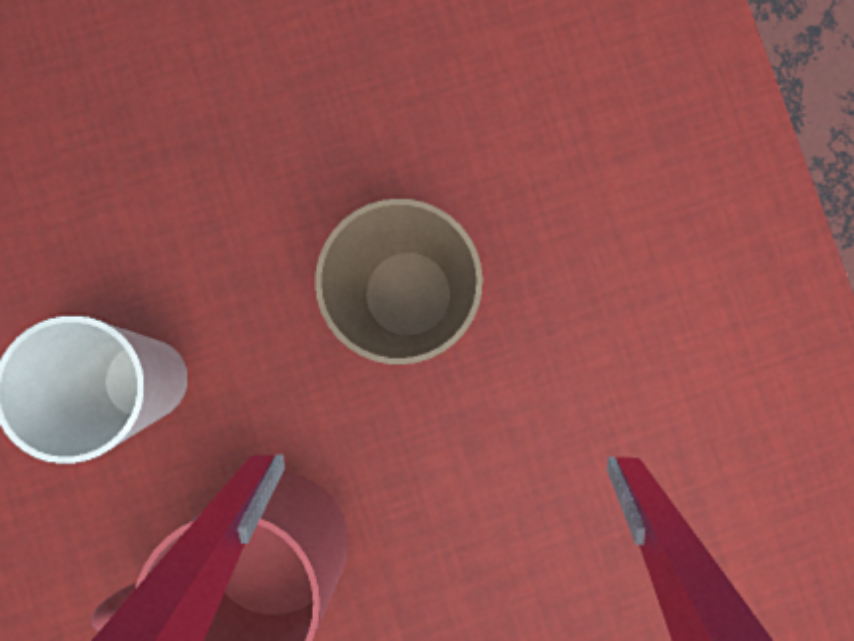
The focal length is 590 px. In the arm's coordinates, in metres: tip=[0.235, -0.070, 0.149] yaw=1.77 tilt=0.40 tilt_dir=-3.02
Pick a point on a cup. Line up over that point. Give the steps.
Cup: at (399, 281)
Spot straight below the gripper: (443, 394)
Gap right in the image ≈ -0.029 m
Gap up in the image ≈ 0.072 m
Image right, in the arm's axes = (cos(yaw), sin(yaw)) = (cos(1.77), sin(1.77)) = (-0.198, 0.980)
Image up, in the arm's axes = (-sin(yaw), cos(yaw)) = (-0.980, -0.198)
Move = gap right × image right + gap up × image up = -0.029 × (-0.198, 0.980) + 0.072 × (-0.980, -0.198) = (-0.065, -0.043) m
New position = tip + move = (0.235, -0.070) + (-0.065, -0.043) = (0.170, -0.113) m
Distance to move = √((-0.065)² + (-0.043)²) = 0.078 m
Lined up already (within 0.02 m)? 0.078 ≥ 0.02, so no
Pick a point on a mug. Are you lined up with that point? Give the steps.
Mug: at (263, 594)
Spot straight below the gripper: (443, 394)
Gap right in the image ≈ -0.108 m
Gap up in the image ≈ -0.121 m
Image right, in the arm's axes = (cos(yaw), sin(yaw)) = (cos(1.77), sin(1.77)) = (-0.198, 0.980)
Image up, in the arm's axes = (-sin(yaw), cos(yaw)) = (-0.980, -0.198)
Move = gap right × image right + gap up × image up = -0.108 × (-0.198, 0.980) + (-0.121) × (-0.980, -0.198) = (0.140, -0.082) m
New position = tip + move = (0.235, -0.070) + (0.140, -0.082) = (0.375, -0.152) m
Distance to move = √(0.140² + (-0.082)²) = 0.162 m
Lined up (within 0.02 m)? 0.162 ≥ 0.02, so no
